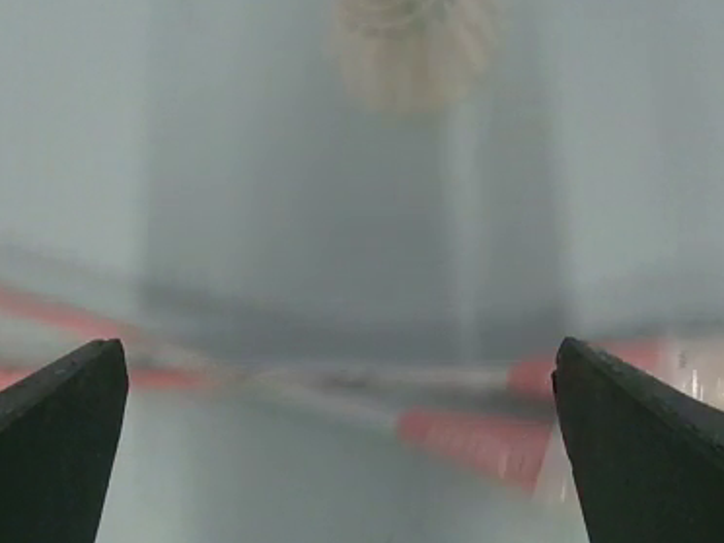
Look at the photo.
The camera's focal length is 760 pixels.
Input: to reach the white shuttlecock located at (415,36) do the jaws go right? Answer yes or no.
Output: Yes
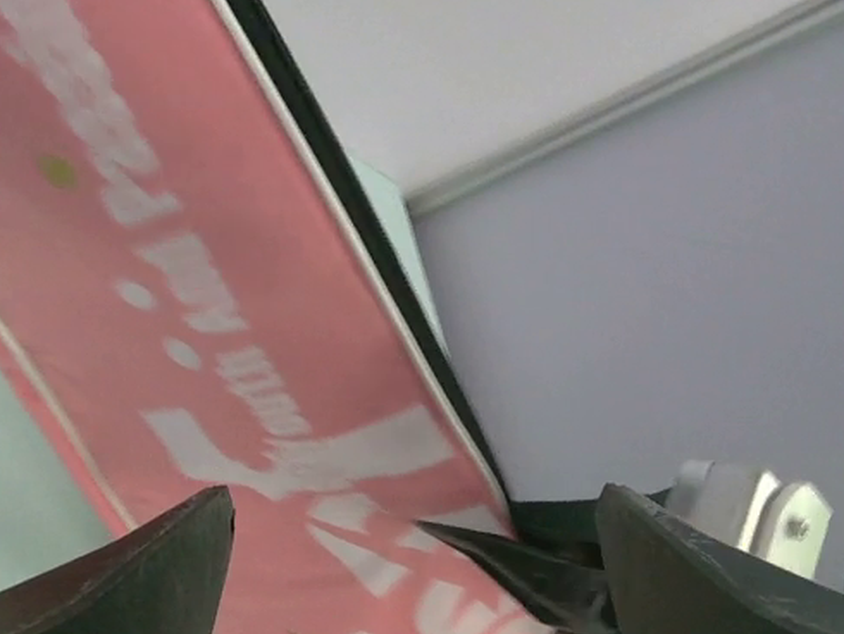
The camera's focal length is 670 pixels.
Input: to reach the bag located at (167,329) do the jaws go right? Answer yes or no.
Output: No
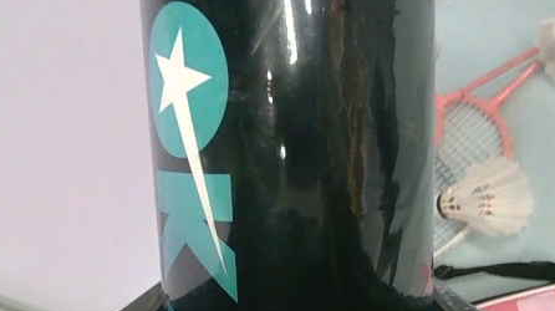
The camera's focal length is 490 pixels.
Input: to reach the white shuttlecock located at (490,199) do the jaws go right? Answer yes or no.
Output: Yes
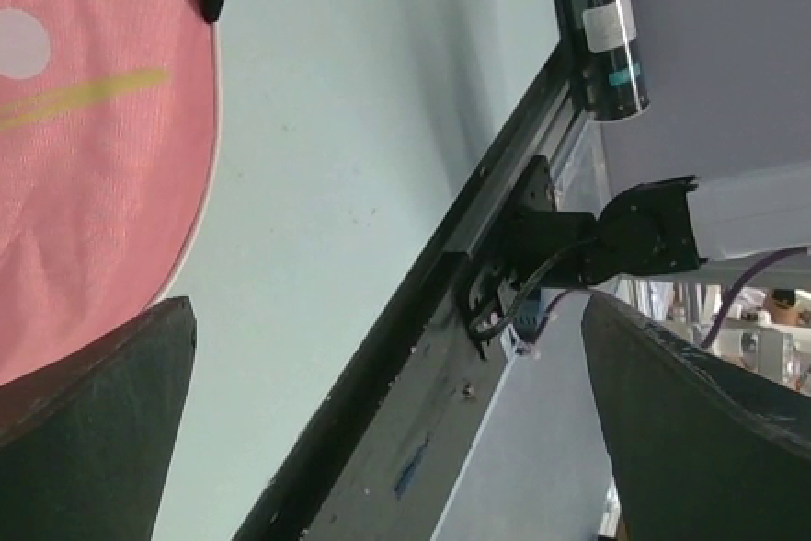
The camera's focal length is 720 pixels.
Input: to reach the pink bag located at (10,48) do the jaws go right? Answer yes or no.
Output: No
